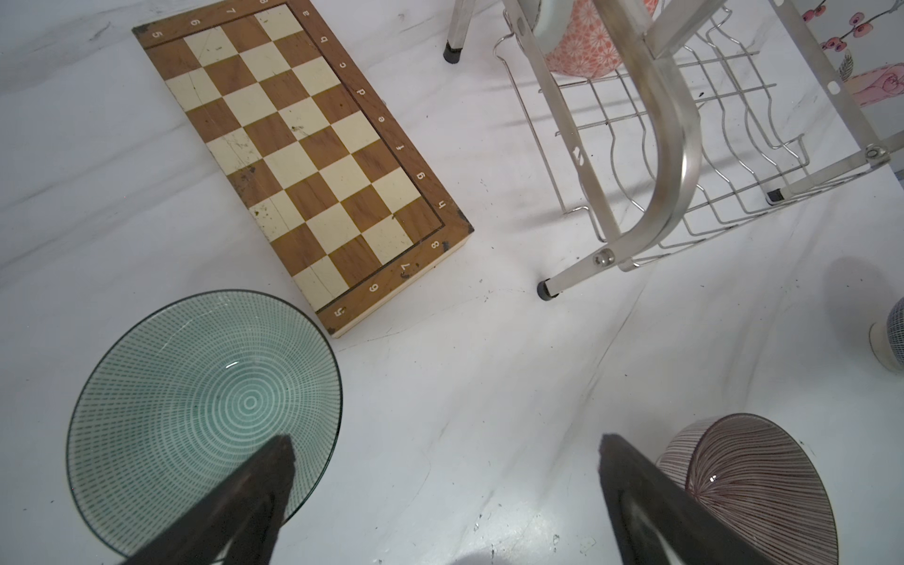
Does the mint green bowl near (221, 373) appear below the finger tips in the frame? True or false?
False.
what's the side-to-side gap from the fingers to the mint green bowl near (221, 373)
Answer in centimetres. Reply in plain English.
Lining my fingers up with the mint green bowl near (221, 373) takes a sideways move of 13.3 centimetres to the left.
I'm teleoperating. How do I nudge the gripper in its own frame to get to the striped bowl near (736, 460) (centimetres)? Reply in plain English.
Measured from the fingertips in gripper coordinates, the striped bowl near (736, 460) lies 22.2 centimetres to the right, 13.9 centimetres down and 9.3 centimetres forward.
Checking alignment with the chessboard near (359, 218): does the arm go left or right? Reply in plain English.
In this image, the chessboard sits on the gripper's left.
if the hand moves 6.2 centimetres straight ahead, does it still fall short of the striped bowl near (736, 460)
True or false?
True
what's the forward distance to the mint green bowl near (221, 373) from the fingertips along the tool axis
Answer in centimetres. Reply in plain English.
The axial distance from the jaws to the mint green bowl near (221, 373) is 8.5 centimetres.
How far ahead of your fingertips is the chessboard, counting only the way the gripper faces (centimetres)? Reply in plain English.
Along where the gripper points, the separation between its tips and the chessboard is 15.0 centimetres.
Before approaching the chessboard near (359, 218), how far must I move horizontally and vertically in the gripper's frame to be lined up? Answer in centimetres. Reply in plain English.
The sideways and vertical offset from the gripper's axis to the chessboard near (359, 218) is 5.8 centimetres to the left and 2.2 centimetres up.
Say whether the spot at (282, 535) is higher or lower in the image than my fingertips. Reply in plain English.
In the image, the spot at (282, 535) appears lower than the fingertips.
